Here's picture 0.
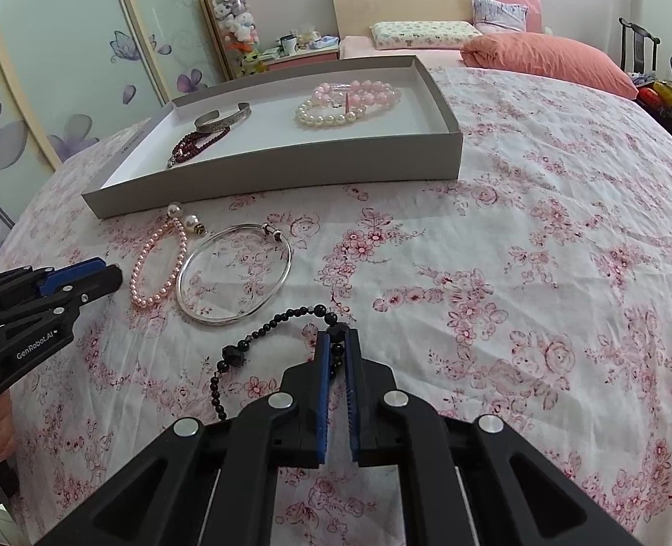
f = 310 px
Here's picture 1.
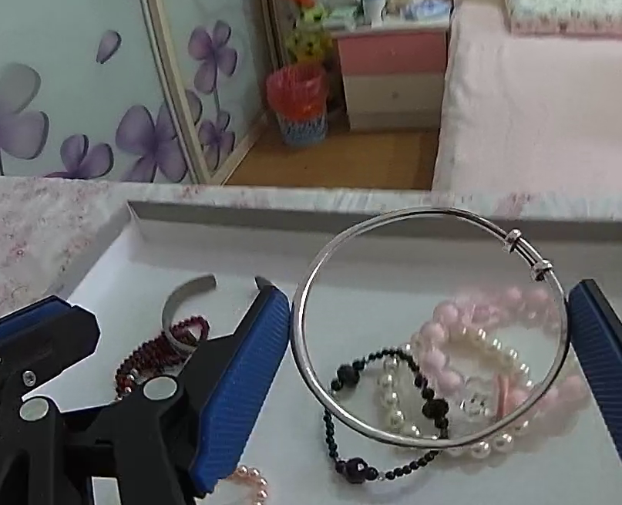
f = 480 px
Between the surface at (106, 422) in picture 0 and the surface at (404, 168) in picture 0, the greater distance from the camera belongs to the surface at (404, 168) in picture 0.
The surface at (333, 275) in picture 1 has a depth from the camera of 11 inches.
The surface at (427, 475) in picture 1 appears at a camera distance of 7 inches.
